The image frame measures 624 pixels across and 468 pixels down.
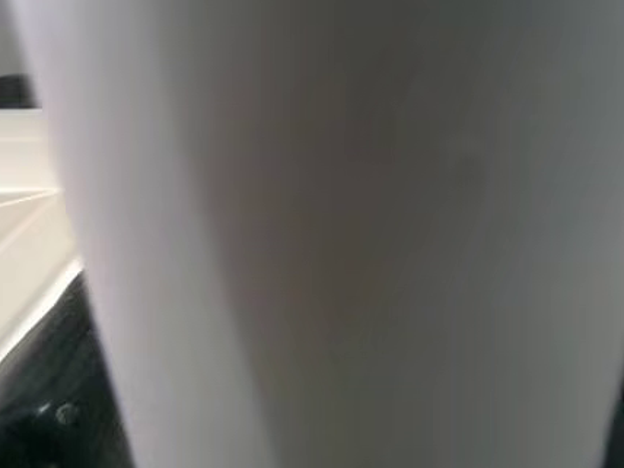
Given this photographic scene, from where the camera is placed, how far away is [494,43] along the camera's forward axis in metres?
0.047

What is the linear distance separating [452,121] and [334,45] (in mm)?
12

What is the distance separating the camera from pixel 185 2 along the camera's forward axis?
5.1 cm

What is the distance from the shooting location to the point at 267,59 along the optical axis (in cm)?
5.0

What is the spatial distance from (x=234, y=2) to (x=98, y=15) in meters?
0.015

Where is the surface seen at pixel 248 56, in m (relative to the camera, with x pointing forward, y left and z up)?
(0.051, 0.005, 0.015)

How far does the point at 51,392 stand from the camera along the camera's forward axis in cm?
6.4

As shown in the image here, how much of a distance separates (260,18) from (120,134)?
1.9 centimetres

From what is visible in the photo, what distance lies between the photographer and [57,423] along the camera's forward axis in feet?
0.206

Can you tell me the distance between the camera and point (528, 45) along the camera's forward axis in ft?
0.157

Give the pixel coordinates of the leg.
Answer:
[360, 204]

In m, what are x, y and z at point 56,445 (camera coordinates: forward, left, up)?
(0.063, 0.026, -0.021)

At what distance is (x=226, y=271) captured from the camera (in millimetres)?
59

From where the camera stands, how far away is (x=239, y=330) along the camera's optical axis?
0.200 ft

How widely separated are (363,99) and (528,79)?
0.014 m
